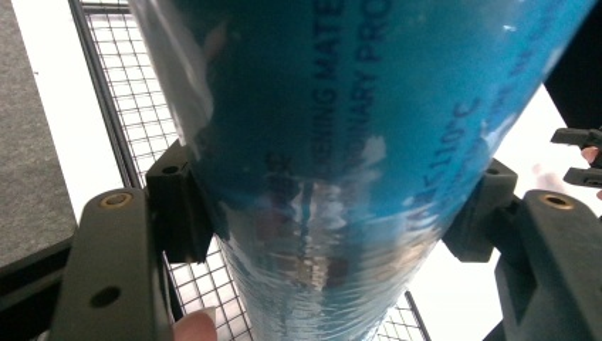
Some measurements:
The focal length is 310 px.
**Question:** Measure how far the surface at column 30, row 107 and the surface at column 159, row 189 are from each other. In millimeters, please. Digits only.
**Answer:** 1160

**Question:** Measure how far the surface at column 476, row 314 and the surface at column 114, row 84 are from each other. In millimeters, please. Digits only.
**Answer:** 442

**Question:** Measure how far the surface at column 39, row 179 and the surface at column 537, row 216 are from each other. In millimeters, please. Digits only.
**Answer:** 1137

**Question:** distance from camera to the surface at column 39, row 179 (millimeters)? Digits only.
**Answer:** 874

